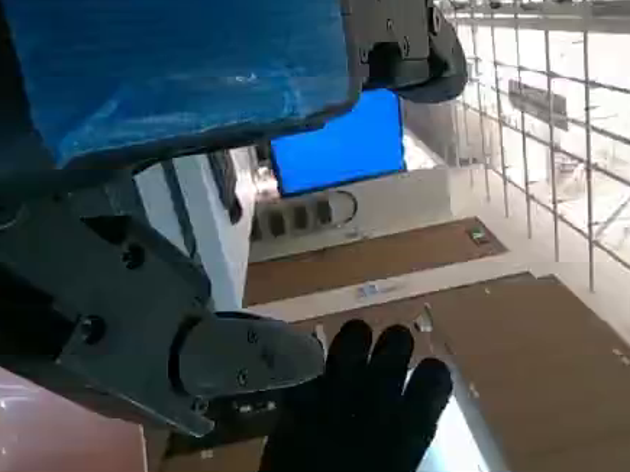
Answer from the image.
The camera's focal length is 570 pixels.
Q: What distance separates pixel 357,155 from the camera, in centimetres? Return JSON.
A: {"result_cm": 143.8}
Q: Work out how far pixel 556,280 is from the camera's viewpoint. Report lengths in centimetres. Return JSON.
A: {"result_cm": 374.3}
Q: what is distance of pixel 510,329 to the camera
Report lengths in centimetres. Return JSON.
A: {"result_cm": 333.3}
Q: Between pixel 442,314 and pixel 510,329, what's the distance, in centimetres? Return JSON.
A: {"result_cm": 47.5}
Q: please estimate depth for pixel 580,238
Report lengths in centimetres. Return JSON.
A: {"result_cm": 403.2}
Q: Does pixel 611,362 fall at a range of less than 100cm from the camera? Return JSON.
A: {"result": false}
